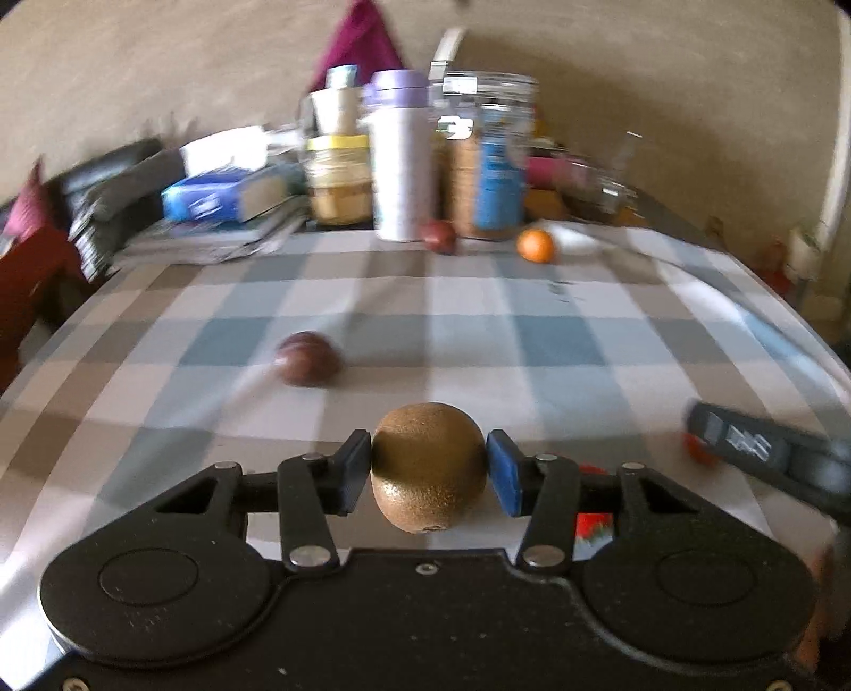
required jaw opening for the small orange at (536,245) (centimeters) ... 4.1
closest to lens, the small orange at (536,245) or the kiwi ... kiwi
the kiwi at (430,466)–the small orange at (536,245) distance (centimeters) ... 30.9
